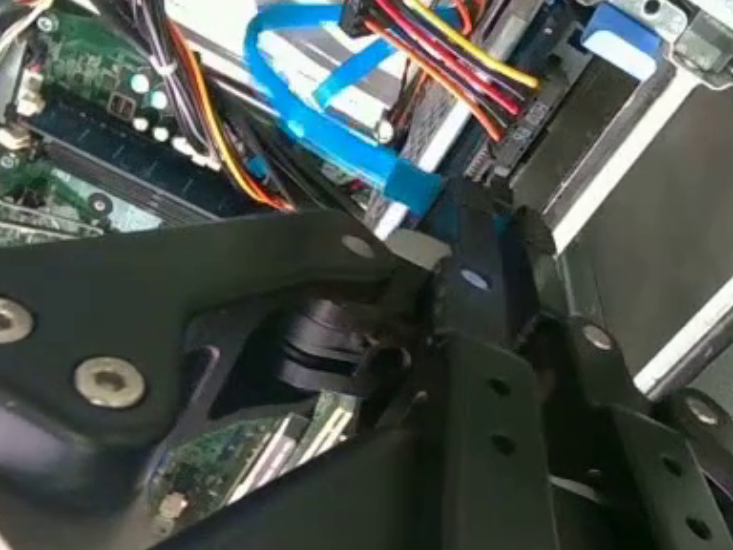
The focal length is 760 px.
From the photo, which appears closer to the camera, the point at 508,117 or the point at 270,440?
the point at 508,117

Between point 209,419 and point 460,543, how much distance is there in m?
0.045

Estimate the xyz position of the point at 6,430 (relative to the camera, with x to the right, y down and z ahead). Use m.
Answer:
(-0.032, 0.014, 0.070)

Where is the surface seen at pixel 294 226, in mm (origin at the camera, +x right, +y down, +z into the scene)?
(-10, -7, 113)

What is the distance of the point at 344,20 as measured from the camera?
0.176 m

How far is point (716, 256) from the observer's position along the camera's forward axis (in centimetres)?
19.8

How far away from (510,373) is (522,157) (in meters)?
0.099

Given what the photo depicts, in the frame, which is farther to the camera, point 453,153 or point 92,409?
point 453,153

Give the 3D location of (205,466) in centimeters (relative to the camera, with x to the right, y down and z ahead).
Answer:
(-9.6, 11.5, 46.3)

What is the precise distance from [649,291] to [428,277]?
0.138 meters

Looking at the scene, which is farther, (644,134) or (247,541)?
(644,134)

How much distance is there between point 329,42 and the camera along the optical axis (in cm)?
33.0

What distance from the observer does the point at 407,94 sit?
0.263 meters

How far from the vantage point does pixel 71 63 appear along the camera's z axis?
33.3 centimetres

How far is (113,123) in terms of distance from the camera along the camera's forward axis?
1.113 feet

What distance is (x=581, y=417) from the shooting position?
4.24 inches

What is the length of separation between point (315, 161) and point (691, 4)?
0.166 meters

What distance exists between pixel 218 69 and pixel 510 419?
27.9 cm

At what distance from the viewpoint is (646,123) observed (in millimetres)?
173

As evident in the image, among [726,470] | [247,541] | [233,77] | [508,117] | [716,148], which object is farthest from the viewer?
[233,77]

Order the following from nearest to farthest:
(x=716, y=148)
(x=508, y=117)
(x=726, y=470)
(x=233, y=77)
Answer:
(x=726, y=470) < (x=508, y=117) < (x=716, y=148) < (x=233, y=77)

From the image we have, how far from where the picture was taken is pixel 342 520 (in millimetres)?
76
